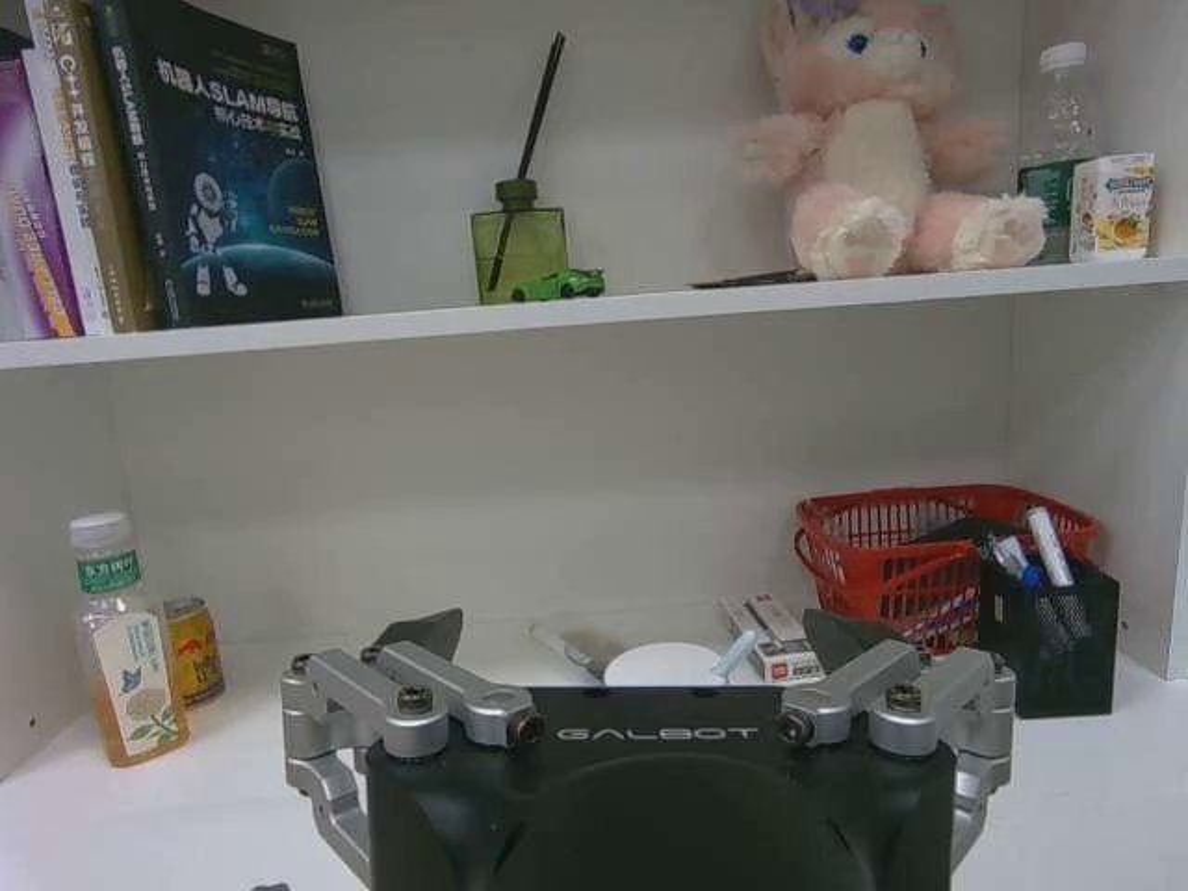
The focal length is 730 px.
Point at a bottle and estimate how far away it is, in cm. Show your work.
Pixel: (125, 650)
Edges: (96, 514), (148, 757)
Size in pixels = √((148 − 96)² + (757 − 514)²) = 249 px
True size ≈ 20.3 cm
Distance from the camera = focal length × true size ÷ size in pixels = 730 × 20.3 ÷ 249 = 59.5 cm
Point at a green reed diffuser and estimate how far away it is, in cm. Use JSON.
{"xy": [522, 249], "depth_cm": 69.9}
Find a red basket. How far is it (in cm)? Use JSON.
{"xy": [917, 593], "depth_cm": 64.4}
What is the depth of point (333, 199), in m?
0.715
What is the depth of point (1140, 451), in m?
0.611
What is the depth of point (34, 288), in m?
0.562
